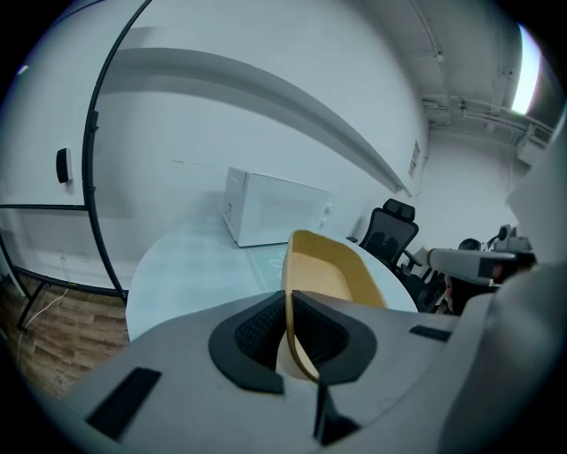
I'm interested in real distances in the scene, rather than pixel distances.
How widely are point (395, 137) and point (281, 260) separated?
1688mm

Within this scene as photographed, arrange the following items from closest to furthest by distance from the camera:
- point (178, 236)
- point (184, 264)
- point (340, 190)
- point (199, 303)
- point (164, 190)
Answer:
point (199, 303) → point (184, 264) → point (178, 236) → point (164, 190) → point (340, 190)

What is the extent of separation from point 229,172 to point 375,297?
0.626 m

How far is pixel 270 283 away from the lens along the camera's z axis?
0.344 meters

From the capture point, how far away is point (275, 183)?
0.401 m

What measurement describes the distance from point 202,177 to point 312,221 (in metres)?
0.605

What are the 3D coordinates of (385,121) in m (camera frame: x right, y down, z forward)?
(0.920, -0.960, 0.858)

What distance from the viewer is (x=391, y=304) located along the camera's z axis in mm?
345

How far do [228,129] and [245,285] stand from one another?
72.6cm

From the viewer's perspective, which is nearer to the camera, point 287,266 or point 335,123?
point 287,266

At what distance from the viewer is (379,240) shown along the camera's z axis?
1242 millimetres

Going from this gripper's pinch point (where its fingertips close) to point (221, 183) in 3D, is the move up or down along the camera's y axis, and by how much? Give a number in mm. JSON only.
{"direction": "up", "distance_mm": 289}

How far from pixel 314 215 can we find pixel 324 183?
0.569 meters

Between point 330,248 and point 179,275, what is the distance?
0.350 metres

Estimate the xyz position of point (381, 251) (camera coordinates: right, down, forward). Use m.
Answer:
(1.003, 0.267, 1.207)

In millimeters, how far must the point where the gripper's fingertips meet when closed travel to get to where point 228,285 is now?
257

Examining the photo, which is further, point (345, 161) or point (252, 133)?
point (345, 161)

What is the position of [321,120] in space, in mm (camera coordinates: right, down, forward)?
(249, -732, 768)

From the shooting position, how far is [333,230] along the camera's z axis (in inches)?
53.40

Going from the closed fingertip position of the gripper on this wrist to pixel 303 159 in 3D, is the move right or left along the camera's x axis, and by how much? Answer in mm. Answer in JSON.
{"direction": "right", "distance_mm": 116}

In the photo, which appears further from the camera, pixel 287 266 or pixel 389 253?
pixel 389 253

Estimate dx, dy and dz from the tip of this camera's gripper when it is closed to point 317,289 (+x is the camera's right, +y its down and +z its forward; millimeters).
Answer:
(34, 29, 51)

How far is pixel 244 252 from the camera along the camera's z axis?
1.437 feet

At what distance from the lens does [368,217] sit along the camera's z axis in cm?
164.4

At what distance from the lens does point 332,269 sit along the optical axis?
200 mm

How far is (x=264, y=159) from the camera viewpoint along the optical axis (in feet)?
2.407

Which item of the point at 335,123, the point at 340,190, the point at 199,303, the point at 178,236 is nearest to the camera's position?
the point at 199,303
